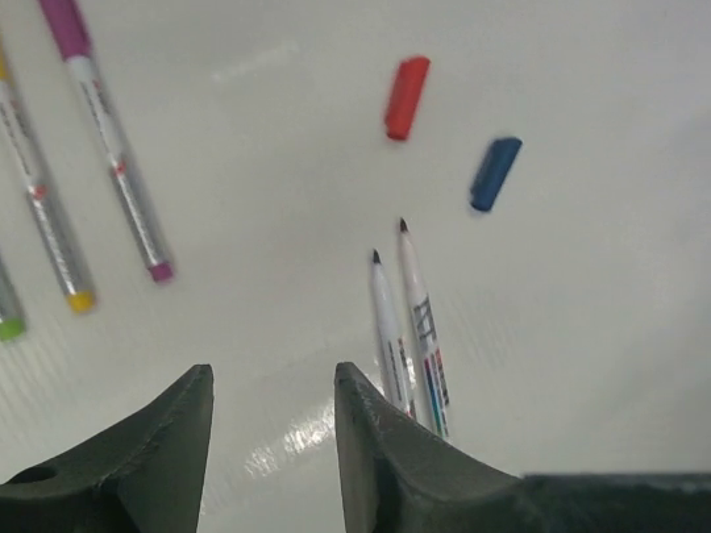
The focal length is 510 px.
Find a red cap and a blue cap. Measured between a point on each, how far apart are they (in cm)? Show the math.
Red cap: at (404, 96), depth ≈ 25.1 cm
Blue cap: at (494, 173), depth ≈ 26.6 cm
Difference in the image plane ≈ 6.0 cm
Depth difference = 26.6 - 25.1 = 1.5 cm
Distance = √(difference in the image plane² + depth difference²) = √(6.0² + 1.5²) = 6.2 cm
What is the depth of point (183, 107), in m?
0.232
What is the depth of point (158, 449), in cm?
8.8
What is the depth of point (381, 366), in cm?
26.0
